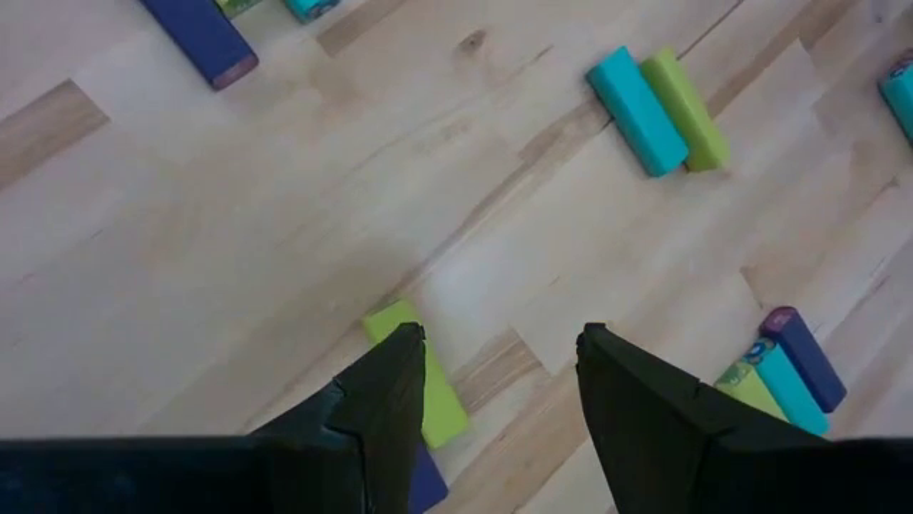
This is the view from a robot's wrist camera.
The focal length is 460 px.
Does the cyan block at x=765, y=356 appear to the left or to the right of the purple block at x=430, y=491 in the frame?
Right.
camera fixed. does the cyan-blue rectangular block at x=629, y=99 move left or right to get centred horizontally?
Left.
If you use the yellow-green block at x=661, y=69 as a reference, is the purple block at x=430, y=491 on the left or the right in the photo?
Left.
For moving the yellow-green block at x=661, y=69 to the cyan block at x=765, y=356, state the direction in the image: up or down.
Down.
To head to the yellow-green block at x=661, y=69, should the purple block at x=430, y=491 move down or up in the image?
Up.
In the image, should the cyan-blue rectangular block at x=629, y=99 move up or down to reach the purple block at x=430, y=491?
Down.
